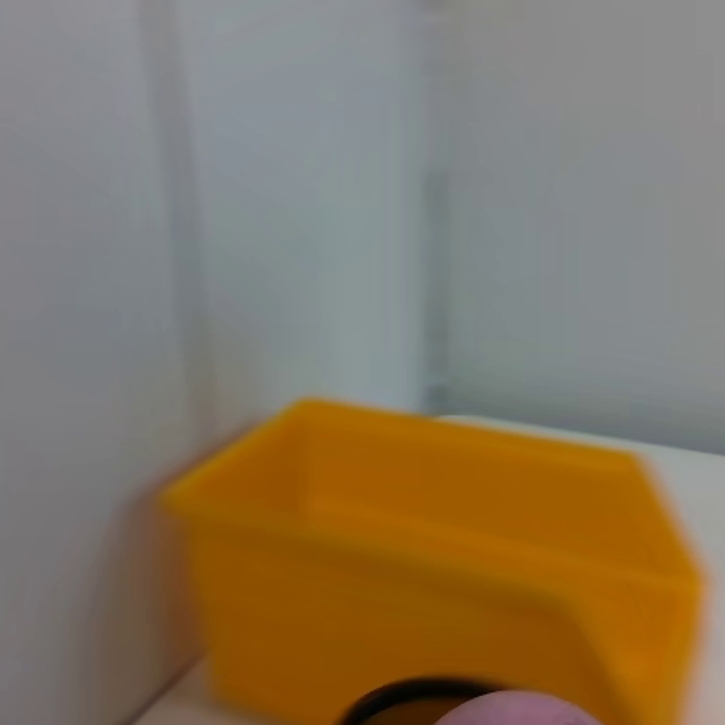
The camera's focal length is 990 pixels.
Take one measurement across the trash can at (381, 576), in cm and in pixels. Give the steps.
True span ≈ 22.8 cm
Edges: (182, 552), (698, 616)
Span in pixels = √((698 - 182)² + (616 - 552)²) = 520 px
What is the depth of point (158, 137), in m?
0.449
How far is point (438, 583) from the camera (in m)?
0.381
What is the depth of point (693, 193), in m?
0.732
